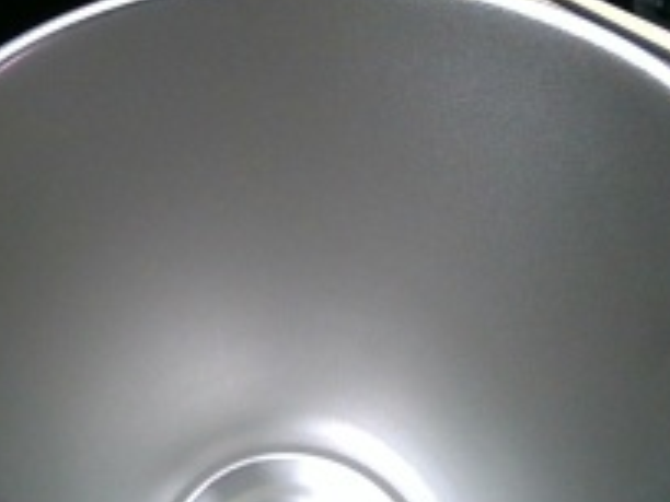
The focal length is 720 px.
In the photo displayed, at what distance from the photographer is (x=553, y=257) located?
0.102m

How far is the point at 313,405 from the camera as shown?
13.9cm

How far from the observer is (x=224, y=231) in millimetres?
122

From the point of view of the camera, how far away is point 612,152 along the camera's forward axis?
9.4 cm

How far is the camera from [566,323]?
0.330 feet

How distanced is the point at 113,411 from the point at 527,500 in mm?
61

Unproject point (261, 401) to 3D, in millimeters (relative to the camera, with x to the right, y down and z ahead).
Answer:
(-15, 29, 138)

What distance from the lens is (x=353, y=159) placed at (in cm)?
11.7

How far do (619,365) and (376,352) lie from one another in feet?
0.154

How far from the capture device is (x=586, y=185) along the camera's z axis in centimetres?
9.7

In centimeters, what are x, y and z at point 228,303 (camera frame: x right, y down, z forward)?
(-1.9, 0.9, 12.8)

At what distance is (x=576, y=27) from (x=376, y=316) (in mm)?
58

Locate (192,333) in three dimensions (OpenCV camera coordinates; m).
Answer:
(-0.026, 0.015, 0.126)

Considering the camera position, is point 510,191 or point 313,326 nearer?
point 510,191

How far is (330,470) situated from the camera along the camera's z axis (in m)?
0.137

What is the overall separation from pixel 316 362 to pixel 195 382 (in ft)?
0.075

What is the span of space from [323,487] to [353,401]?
0.016 meters

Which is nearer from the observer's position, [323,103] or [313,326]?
[323,103]

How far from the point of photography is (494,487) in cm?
10.9

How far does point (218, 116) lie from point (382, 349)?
5.0cm

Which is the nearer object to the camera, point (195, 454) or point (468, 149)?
point (468, 149)
